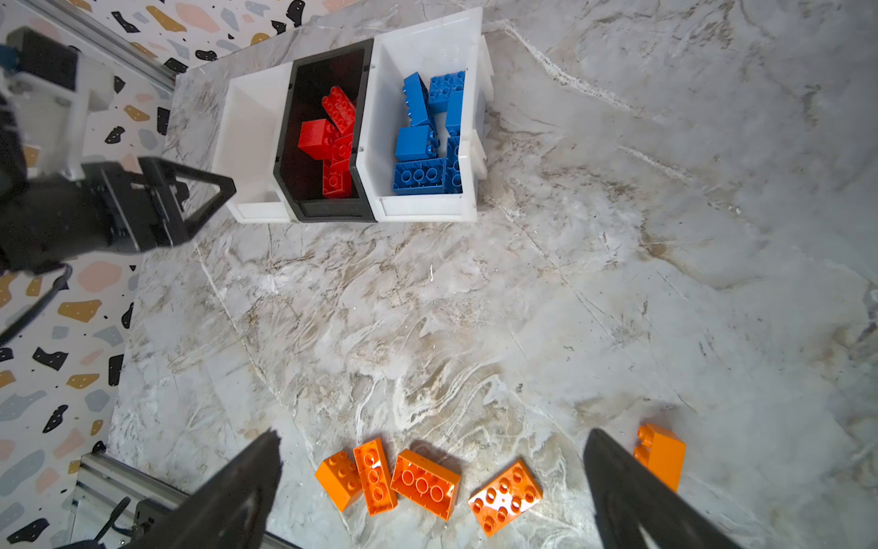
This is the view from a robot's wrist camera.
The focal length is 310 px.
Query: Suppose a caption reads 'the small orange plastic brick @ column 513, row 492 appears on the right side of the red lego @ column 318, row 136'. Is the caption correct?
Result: Yes
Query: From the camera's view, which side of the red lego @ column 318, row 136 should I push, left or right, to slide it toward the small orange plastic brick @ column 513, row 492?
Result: Left
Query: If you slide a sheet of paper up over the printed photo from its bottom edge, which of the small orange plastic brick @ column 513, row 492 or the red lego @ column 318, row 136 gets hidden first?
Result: The small orange plastic brick
